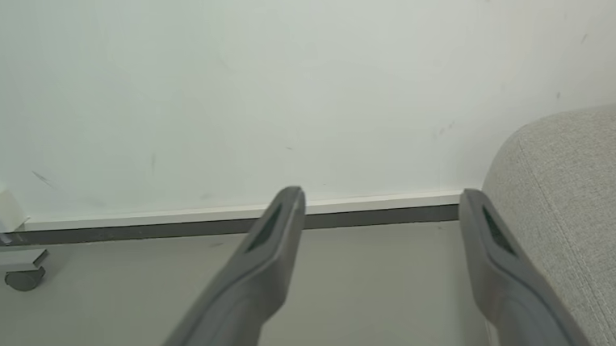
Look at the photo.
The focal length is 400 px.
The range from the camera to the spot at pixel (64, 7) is 709 mm.
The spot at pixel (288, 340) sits 642 mm from the camera.
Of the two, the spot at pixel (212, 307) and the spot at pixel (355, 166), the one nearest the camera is the spot at pixel (212, 307).
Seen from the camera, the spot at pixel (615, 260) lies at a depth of 220 mm.
